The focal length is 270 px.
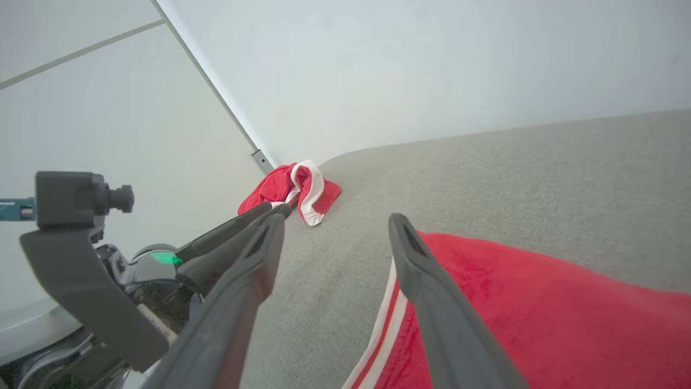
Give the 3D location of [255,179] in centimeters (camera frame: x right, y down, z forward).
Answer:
(-35.8, -13.6, 104.1)

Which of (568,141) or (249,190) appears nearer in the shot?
(568,141)

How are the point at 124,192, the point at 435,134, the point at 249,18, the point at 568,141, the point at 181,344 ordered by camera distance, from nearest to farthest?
1. the point at 181,344
2. the point at 124,192
3. the point at 568,141
4. the point at 435,134
5. the point at 249,18

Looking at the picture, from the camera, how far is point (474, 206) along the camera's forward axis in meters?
0.228

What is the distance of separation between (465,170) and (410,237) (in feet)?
0.707

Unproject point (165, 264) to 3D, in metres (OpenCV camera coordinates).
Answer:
(-0.111, 0.031, 0.160)

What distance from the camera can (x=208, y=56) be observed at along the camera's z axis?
878 mm

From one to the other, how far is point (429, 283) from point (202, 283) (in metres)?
0.133

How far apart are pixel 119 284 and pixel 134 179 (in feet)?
2.822

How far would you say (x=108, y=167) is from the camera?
0.742 metres

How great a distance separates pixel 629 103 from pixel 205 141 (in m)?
1.048

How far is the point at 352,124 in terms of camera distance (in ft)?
2.239

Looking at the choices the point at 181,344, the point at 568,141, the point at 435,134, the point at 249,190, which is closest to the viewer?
the point at 181,344

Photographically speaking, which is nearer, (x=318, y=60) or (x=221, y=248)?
(x=221, y=248)

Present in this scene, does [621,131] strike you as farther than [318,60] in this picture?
No

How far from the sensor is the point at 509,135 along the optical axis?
0.300 meters

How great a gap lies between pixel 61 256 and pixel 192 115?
3.080ft

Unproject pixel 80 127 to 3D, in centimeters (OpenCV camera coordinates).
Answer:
(-73.1, -23.6, 69.4)

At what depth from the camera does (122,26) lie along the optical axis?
0.736m

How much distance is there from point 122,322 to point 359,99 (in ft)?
1.990

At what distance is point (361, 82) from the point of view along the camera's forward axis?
58.5cm

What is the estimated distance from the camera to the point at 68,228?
0.358ft

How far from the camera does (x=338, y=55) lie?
1.899ft
